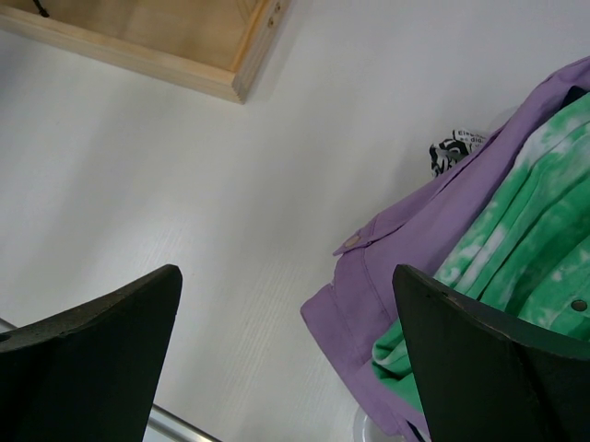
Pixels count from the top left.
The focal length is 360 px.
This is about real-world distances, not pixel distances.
d(point [12, 110], point [124, 165]): 22.1 centimeters
estimated 3D distance, point [292, 378] to point [369, 80]: 37.7 centimeters
point [369, 80] depth from viewpoint: 46.3 centimeters
point [12, 110] range from camera: 54.1 centimeters
camera-nearest of point [538, 160] and point [124, 165]: Point [538, 160]
distance point [17, 86] to point [278, 333]: 54.6 centimeters
point [278, 333] camera distance: 41.9 centimeters
